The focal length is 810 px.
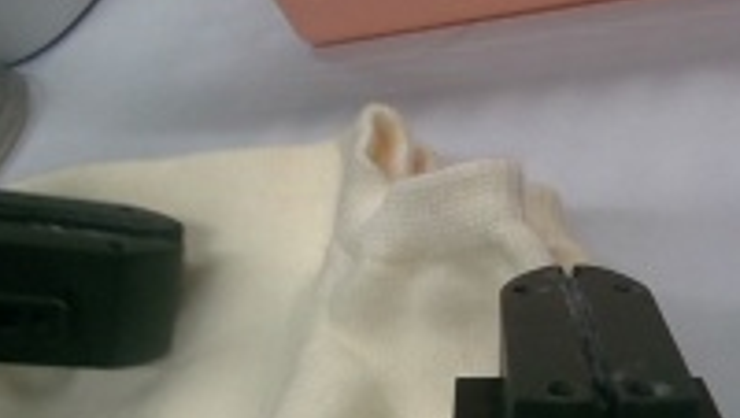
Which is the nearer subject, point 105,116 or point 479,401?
point 479,401

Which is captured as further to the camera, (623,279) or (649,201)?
(649,201)

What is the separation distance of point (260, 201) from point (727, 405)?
10.3cm

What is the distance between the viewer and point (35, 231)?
147 millimetres

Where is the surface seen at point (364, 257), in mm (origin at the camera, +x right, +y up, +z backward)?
(0, -8, -129)

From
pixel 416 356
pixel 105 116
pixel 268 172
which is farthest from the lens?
pixel 105 116

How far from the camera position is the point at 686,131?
0.514ft

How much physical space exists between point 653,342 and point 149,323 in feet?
0.309

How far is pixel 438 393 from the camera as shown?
11.8 cm

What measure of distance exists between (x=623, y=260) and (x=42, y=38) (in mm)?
231

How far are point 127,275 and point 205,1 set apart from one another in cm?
15.8

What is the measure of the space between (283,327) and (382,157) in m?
0.038

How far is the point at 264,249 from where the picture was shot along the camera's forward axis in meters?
0.172

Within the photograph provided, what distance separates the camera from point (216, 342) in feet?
0.542

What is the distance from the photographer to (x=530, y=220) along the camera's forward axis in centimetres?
12.8

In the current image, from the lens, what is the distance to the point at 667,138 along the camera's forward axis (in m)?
0.158

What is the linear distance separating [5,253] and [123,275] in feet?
0.059

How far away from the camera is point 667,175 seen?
0.152m

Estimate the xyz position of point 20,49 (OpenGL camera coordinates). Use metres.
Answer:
(-0.115, 0.052, -0.300)

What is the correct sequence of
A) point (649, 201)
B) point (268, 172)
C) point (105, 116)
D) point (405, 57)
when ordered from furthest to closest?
point (105, 116)
point (405, 57)
point (268, 172)
point (649, 201)

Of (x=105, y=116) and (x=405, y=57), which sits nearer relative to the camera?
(x=405, y=57)

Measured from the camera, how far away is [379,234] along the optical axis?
12.7 cm

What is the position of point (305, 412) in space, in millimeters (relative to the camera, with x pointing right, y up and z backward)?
(-9, -30, -119)
